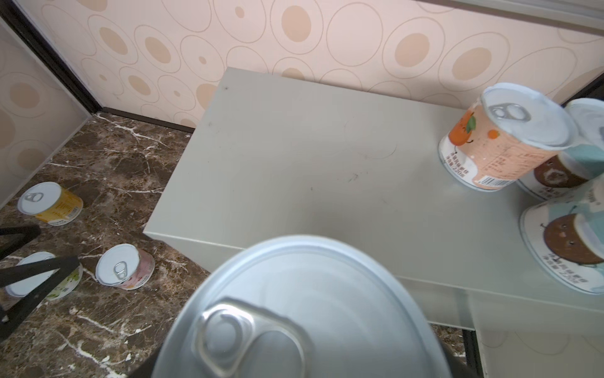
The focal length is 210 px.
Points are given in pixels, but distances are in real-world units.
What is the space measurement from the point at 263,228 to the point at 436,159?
0.638 ft

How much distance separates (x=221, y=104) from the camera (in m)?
0.237

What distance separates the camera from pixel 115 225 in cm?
50.9

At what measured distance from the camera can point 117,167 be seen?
58.3cm

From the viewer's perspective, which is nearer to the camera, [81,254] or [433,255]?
[433,255]

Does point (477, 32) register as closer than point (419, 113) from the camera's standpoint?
No

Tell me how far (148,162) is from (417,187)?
679 millimetres

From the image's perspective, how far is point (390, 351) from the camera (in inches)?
2.62

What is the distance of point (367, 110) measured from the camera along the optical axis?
0.255 m

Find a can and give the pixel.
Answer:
(300, 311)

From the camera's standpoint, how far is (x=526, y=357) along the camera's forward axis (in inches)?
15.91

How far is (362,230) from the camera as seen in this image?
180 mm

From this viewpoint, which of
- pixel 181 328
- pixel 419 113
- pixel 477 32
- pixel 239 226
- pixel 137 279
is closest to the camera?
pixel 181 328

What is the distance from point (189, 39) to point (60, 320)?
1.961 feet

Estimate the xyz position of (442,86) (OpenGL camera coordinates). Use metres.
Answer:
(0.289, 0.193, -0.435)

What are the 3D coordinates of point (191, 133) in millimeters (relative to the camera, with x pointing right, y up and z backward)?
(-348, 156, -665)

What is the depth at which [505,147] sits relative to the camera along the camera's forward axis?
0.174 meters

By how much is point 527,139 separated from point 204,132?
0.919 feet
